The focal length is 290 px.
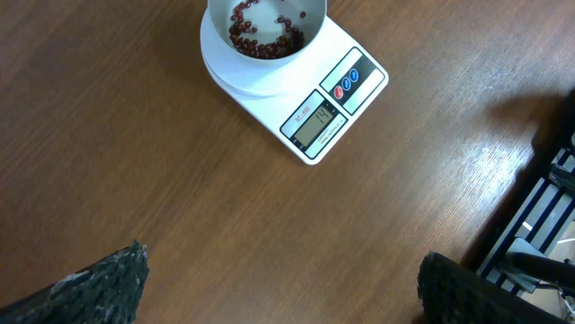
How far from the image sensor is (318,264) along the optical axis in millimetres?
355

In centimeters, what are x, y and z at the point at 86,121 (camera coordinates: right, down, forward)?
(-25.1, -5.2, 36.1)

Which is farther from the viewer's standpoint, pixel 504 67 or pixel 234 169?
pixel 504 67

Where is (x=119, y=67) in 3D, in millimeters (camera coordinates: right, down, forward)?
(-215, -120, 369)

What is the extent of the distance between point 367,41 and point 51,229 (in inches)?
18.07

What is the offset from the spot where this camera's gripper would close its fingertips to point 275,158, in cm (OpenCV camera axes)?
(-1.4, -3.8, 26.9)

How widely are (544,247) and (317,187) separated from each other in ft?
0.929

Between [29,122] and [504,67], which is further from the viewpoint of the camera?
[504,67]

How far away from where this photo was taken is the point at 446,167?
1.217 ft

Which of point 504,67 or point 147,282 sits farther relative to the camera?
point 504,67

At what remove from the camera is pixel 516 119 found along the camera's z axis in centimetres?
38.0

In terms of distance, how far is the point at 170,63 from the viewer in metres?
0.371

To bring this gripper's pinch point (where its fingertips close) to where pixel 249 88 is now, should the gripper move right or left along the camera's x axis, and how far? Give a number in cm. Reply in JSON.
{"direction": "left", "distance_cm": 4.3}

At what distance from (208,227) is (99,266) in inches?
11.29

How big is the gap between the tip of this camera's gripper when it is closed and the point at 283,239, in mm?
268

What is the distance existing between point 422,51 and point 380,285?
30.5 centimetres

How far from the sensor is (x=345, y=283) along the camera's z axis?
0.354m

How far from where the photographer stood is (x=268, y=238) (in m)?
0.356

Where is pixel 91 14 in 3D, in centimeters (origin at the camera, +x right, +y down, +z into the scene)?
(-25.5, -19.1, 37.4)

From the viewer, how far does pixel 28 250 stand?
345 mm

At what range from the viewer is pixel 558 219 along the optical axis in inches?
13.88

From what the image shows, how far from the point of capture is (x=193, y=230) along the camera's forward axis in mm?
354

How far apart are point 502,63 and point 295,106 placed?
0.289 m

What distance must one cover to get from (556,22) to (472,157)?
225mm

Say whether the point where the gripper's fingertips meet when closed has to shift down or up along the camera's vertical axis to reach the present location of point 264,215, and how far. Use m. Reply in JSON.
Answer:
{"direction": "down", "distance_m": 0.031}
